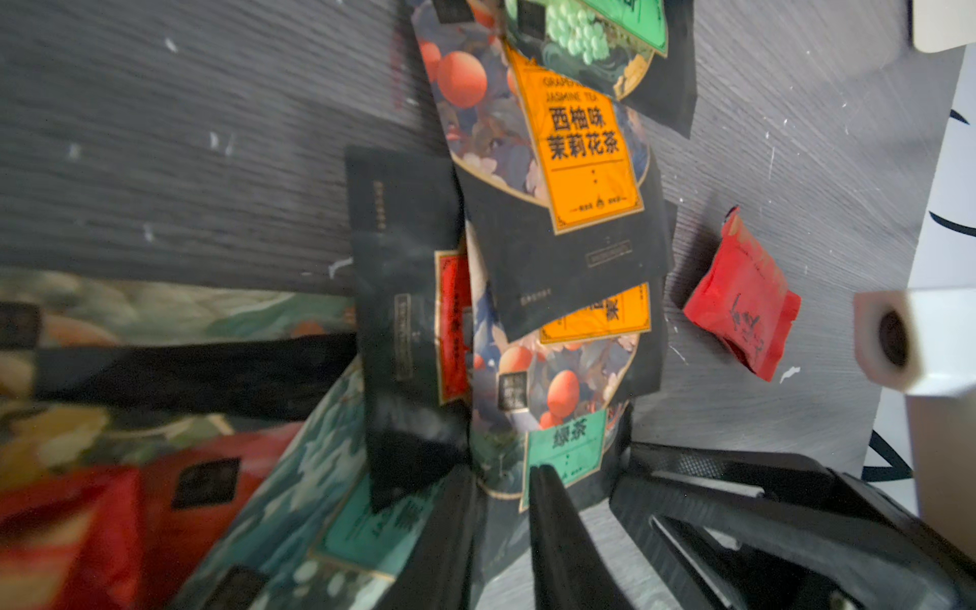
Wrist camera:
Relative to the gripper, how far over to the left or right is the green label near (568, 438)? From here, 2.3 cm right.
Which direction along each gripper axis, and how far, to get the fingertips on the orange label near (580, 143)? Move the gripper 2.5 cm right, 8.0 cm up and 4.2 cm forward.
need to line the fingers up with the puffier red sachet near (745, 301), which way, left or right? Right, no doubt.
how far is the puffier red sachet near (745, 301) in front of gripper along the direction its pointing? 9.4 cm.
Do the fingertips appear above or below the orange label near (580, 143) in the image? The fingertips appear below the orange label near (580, 143) in the image.
